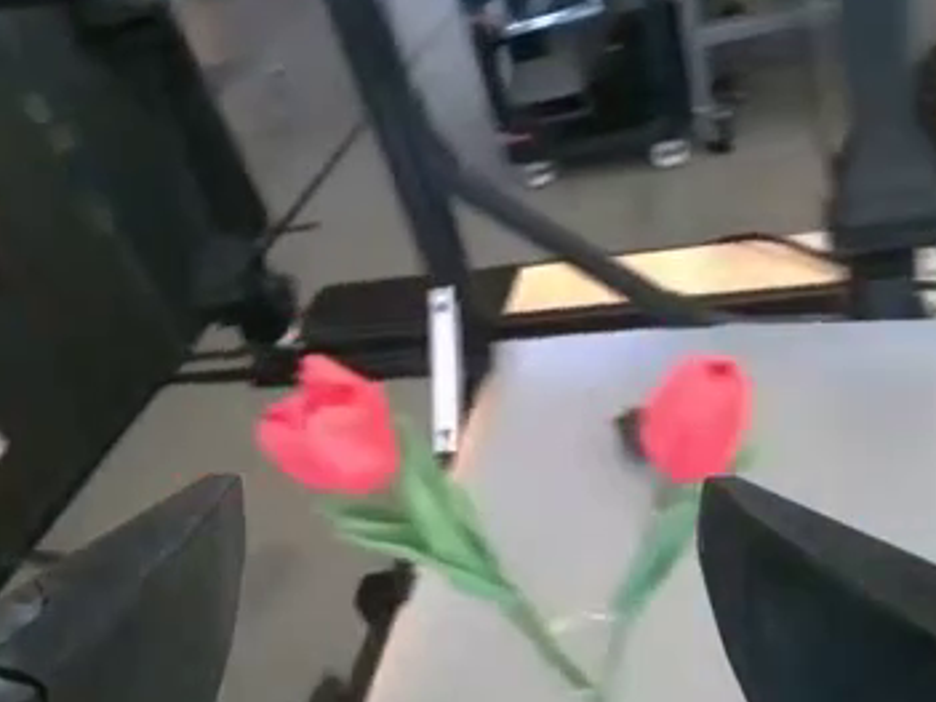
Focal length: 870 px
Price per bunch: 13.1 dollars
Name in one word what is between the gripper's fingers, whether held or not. Tulips
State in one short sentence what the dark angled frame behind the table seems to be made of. The dark frame seems to be made of metal.
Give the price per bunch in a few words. 13.1 dollars
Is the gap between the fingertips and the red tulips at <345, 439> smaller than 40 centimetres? Yes
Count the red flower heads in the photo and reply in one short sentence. There are two red flower heads.
